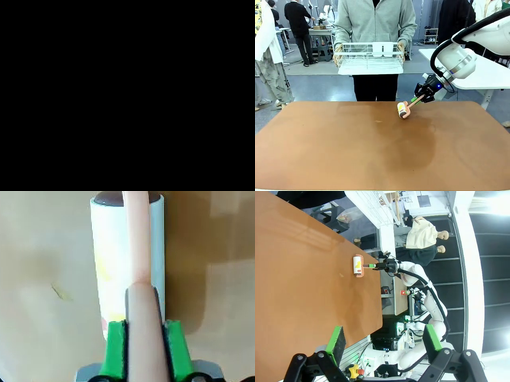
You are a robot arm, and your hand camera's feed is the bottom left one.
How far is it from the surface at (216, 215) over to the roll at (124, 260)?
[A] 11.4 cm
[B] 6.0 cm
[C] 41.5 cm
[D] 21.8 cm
B
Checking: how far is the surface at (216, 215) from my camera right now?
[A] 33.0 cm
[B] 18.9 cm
B
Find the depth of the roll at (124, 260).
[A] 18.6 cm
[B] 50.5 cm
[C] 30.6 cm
A
